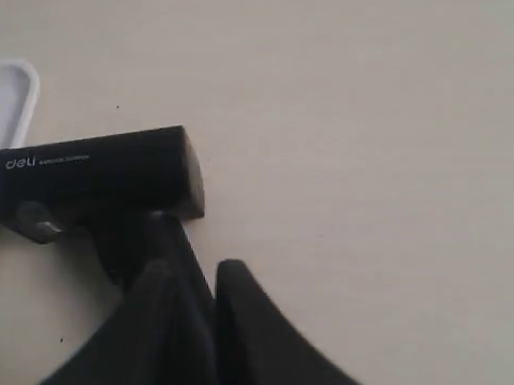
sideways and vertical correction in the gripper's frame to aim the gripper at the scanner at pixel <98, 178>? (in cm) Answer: Left 4.4 cm, down 2.3 cm.
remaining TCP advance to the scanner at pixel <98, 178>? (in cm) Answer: ~12.4 cm.
